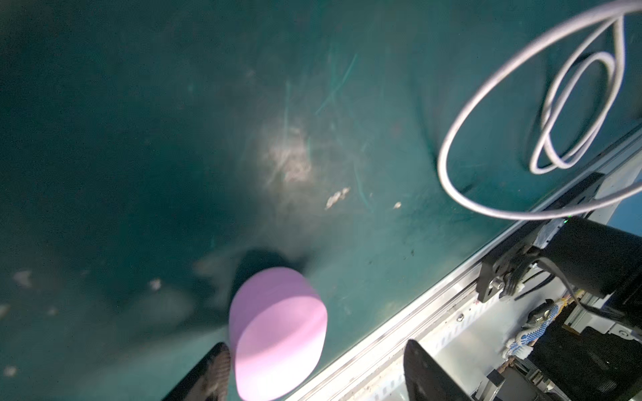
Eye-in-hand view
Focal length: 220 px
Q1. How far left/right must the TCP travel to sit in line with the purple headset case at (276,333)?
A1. 0.016 m left

